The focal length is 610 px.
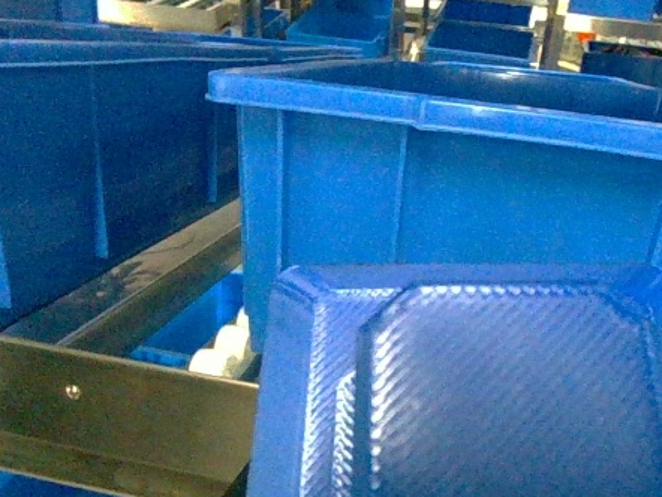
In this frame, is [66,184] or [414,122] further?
[66,184]

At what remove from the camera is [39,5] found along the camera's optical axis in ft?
3.910

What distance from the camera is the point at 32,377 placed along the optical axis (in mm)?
363

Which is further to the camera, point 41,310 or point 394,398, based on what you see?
point 41,310

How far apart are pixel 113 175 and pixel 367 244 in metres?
0.240

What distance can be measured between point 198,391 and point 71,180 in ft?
0.675

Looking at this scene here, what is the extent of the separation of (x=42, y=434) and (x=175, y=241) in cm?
21.3

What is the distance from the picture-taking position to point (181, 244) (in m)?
0.535

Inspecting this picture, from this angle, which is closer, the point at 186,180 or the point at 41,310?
the point at 41,310

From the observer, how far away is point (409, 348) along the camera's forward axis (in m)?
0.072

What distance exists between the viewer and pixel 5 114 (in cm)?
38.8

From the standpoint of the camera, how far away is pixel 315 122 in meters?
0.315

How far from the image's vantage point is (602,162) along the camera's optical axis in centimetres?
28.0

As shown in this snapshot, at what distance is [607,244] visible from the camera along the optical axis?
0.293 meters

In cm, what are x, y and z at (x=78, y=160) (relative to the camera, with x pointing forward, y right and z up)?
(44.5, -17.1, 5.9)

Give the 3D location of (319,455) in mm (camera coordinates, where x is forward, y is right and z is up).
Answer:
(71, -1, -25)

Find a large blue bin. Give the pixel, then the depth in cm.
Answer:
(536, 198), 29.5 cm

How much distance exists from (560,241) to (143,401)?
236mm
